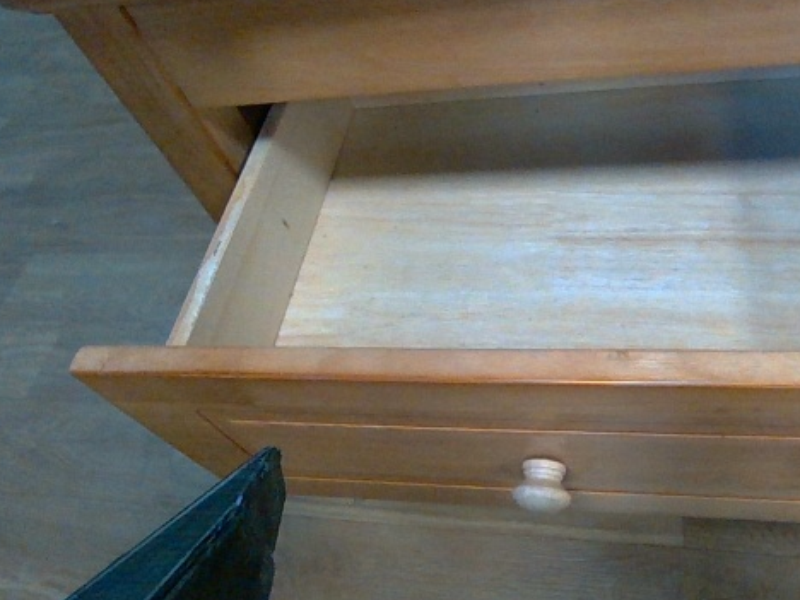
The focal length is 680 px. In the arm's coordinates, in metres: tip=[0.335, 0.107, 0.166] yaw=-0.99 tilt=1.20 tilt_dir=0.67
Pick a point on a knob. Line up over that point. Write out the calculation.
Knob: at (542, 484)
Spot straight below the gripper: below the image
Offset right in the image: about -0.024 m
Offset up in the image: about 0.075 m
Image right, in the arm's axes = (cos(yaw), sin(yaw)) = (cos(-0.99), sin(-0.99)) = (0.549, -0.836)
Image up, in the arm's axes = (-sin(yaw), cos(yaw)) = (0.836, 0.549)
Move = offset right * image right + offset up * image up = -0.024 * (0.549, -0.836) + 0.075 * (0.836, 0.549) = (0.050, 0.061) m
Target = tip + move = (0.335, 0.107) + (0.050, 0.061) = (0.385, 0.168) m
Length of the move = sqrt(0.050^2 + 0.061^2) = 0.079 m
Lined up before the move (within 0.02 m)? 0.079 >= 0.02, so no
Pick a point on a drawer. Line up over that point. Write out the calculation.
Drawer: at (595, 382)
Spot straight below the gripper: below the image
Offset right in the image: about 0.004 m
Offset up in the image: about 0.080 m
Image right, in the arm's axes = (cos(yaw), sin(yaw)) = (cos(-0.99), sin(-0.99)) = (0.549, -0.836)
Image up, in the arm's axes = (-sin(yaw), cos(yaw)) = (0.836, 0.549)
Move = offset right * image right + offset up * image up = 0.004 * (0.549, -0.836) + 0.080 * (0.836, 0.549) = (0.069, 0.041) m
Target = tip + move = (0.335, 0.107) + (0.069, 0.041) = (0.404, 0.148) m
Length of the move = sqrt(0.069^2 + 0.041^2) = 0.080 m
Lined up before the move (within 0.02 m)? 0.080 >= 0.02, so no
